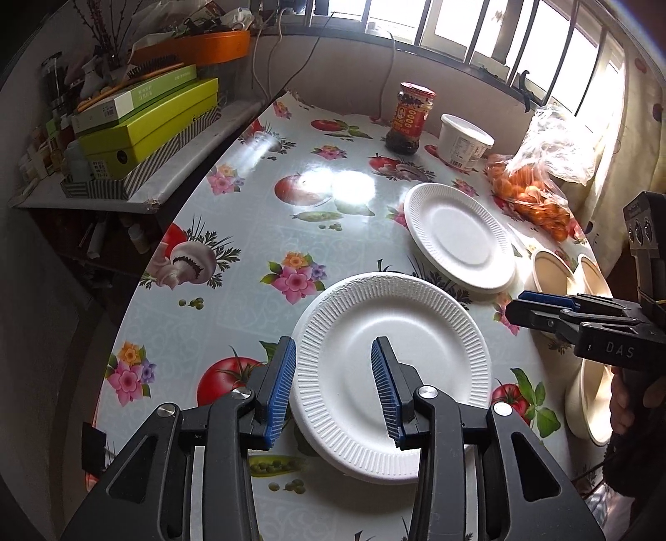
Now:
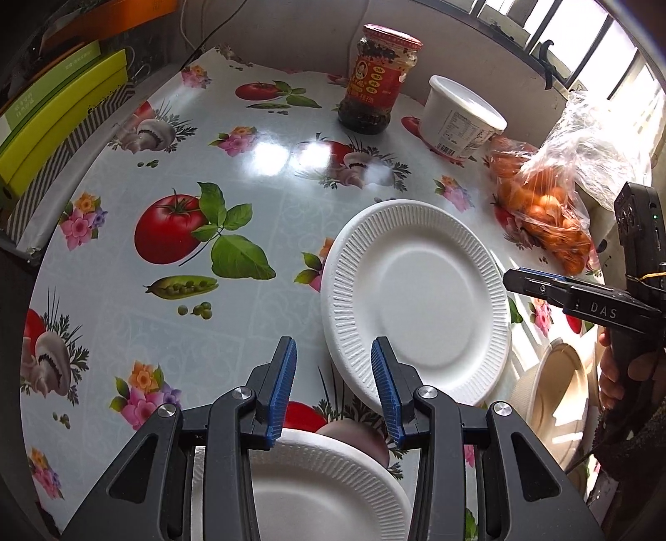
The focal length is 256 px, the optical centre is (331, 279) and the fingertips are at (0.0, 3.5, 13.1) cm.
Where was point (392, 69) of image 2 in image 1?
[419, 111]
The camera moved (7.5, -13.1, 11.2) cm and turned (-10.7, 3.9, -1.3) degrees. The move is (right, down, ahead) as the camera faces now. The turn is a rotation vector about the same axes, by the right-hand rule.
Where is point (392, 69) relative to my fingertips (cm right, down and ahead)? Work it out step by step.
In image 1: (419, 111)
Lens distortion: too large to triangulate
Depth ≈ 19.2 cm
Right of the camera ≈ 6.3 cm
Down from the camera ≈ -21.7 cm
Offset = (right, down, depth) - fingertips = (6.3, -21.7, 19.2) - (0.0, 3.5, 13.1) = (6.3, -25.2, 6.1) cm
If I closed now, would that point be between the fingertips? no
